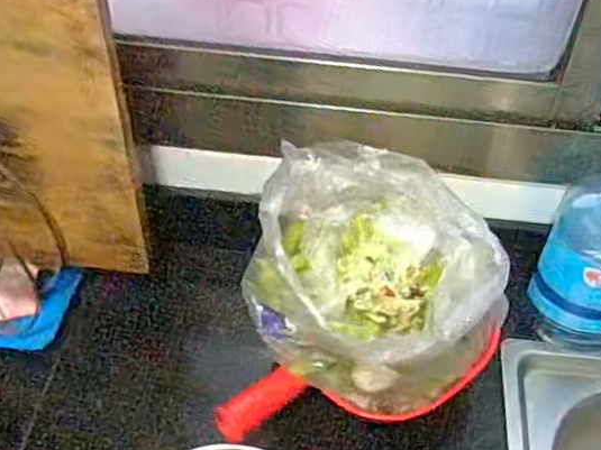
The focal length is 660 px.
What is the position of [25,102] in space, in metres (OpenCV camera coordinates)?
(-0.224, -0.100, 0.583)

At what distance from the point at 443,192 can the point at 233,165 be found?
0.748 feet

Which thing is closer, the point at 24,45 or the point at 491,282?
the point at 491,282

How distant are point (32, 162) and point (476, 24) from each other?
1.329ft

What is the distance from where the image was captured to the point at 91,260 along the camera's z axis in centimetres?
67.6

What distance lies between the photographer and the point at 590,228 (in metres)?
0.59

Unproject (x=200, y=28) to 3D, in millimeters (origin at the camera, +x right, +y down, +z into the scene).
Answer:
(-83, -167, 593)

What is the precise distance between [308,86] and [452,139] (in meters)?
0.20

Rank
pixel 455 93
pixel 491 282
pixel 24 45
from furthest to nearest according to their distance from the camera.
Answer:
1. pixel 455 93
2. pixel 24 45
3. pixel 491 282

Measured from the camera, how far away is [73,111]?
579 millimetres

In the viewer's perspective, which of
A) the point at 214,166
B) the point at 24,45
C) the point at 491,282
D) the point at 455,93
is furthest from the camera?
the point at 214,166

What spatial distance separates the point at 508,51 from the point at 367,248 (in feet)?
0.70

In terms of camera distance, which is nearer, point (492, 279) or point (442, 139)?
point (492, 279)

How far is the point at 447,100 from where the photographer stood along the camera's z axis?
618mm

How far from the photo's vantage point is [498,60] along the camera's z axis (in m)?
0.58

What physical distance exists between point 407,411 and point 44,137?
1.293ft

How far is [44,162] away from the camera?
615mm

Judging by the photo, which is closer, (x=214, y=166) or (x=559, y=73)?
(x=559, y=73)

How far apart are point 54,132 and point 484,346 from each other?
0.42 metres

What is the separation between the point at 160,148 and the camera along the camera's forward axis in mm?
677

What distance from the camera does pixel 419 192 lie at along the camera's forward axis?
0.58m

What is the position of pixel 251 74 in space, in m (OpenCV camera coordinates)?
(-0.043, -0.140, 0.639)

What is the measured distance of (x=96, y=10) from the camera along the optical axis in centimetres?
52.2
